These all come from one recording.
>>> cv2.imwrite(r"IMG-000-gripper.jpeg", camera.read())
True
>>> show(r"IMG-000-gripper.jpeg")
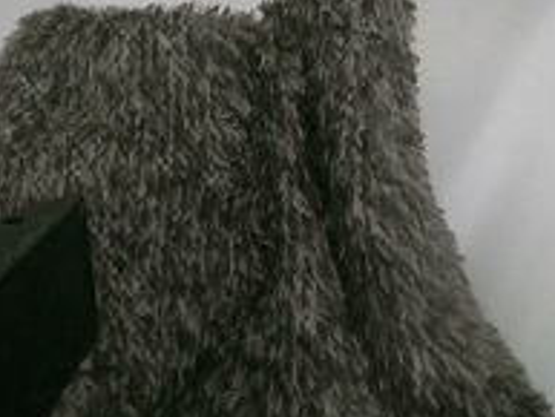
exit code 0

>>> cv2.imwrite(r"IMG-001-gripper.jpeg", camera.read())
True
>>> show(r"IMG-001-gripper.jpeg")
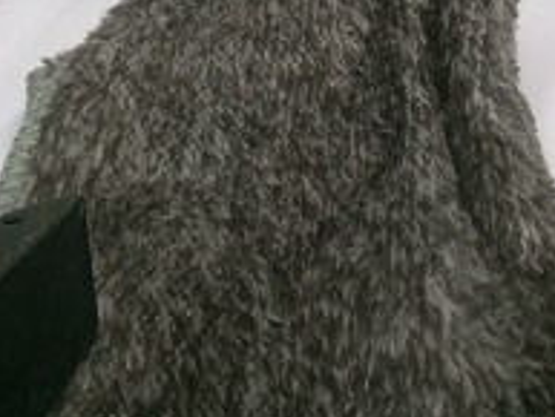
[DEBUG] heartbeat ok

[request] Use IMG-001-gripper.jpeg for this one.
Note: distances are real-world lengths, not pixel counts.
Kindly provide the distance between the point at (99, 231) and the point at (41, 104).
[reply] The point at (99, 231) and the point at (41, 104) are 35 millimeters apart.
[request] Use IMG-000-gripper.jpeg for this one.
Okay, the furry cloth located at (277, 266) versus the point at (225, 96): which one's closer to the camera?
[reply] Looking at the furry cloth located at (277, 266) and the point at (225, 96), what sits nearer the lens is the furry cloth located at (277, 266).
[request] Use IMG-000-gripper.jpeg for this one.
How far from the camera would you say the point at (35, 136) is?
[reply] From where the picture was taken, the point at (35, 136) is about 135 millimeters away.
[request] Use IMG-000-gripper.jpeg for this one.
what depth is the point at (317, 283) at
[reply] The camera depth at the point at (317, 283) is 116 millimeters.
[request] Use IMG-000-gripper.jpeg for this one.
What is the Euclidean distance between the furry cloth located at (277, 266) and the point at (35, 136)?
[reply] Going straight from the furry cloth located at (277, 266) to the point at (35, 136) covers 59 millimeters.
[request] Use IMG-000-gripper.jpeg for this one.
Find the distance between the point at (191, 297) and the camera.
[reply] The distance from the camera to the point at (191, 297) is 128 millimeters.
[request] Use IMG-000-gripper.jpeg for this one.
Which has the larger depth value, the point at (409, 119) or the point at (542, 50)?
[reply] Between the point at (409, 119) and the point at (542, 50), the greater distance from the camera belongs to the point at (542, 50).
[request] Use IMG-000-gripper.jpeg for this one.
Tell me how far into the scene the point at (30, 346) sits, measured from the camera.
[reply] The camera sees the point at (30, 346) at a depth of 78 millimeters.
